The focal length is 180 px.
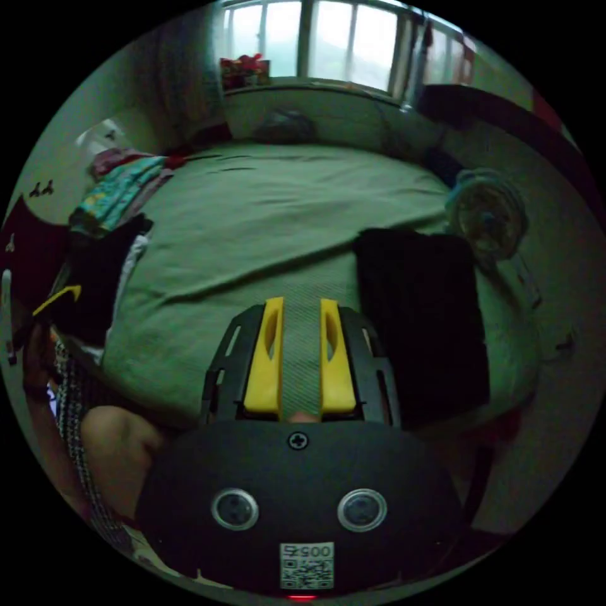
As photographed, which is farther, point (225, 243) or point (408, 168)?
point (408, 168)

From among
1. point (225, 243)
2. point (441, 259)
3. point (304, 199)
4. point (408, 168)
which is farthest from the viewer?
point (408, 168)

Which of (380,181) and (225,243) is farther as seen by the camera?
(380,181)

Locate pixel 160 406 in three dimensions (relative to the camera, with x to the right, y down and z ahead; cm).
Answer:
(-28.3, 19.2, 24.5)

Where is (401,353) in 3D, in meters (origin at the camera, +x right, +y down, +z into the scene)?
(0.143, 0.067, 0.233)

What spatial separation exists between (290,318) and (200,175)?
92.2 cm

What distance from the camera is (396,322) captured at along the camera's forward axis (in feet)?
0.820

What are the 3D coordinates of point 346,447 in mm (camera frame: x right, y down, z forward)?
(13, 42, 43)

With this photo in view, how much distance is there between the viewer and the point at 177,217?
0.464m

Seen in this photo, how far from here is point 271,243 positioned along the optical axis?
41.4cm

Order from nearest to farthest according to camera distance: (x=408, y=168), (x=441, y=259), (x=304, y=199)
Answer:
(x=441, y=259) < (x=304, y=199) < (x=408, y=168)

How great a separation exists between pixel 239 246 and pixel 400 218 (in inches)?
19.59

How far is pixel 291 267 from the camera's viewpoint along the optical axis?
38.0cm

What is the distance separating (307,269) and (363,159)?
990 millimetres

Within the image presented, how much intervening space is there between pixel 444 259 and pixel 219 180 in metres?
0.858

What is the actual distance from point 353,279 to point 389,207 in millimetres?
377

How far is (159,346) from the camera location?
29.0 cm

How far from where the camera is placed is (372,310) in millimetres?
291

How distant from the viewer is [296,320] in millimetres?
327

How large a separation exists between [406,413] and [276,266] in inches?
14.47

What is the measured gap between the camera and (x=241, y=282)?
359 millimetres

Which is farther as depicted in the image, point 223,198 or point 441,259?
point 223,198

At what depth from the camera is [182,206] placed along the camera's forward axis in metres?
0.501
